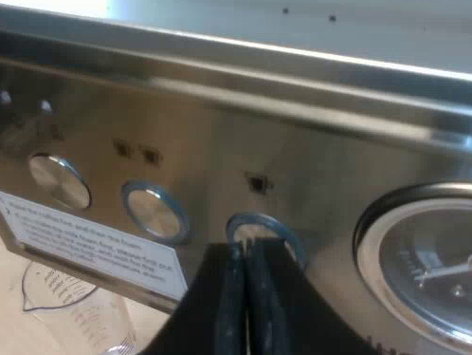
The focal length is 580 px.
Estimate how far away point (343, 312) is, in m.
0.14
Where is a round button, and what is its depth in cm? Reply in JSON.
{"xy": [51, 172], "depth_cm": 15.5}
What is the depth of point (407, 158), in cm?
10.0
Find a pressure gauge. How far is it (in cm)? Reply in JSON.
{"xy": [447, 258], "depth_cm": 11.0}
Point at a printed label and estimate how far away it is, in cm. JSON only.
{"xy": [146, 263], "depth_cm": 16.2}
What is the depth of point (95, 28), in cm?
11.9
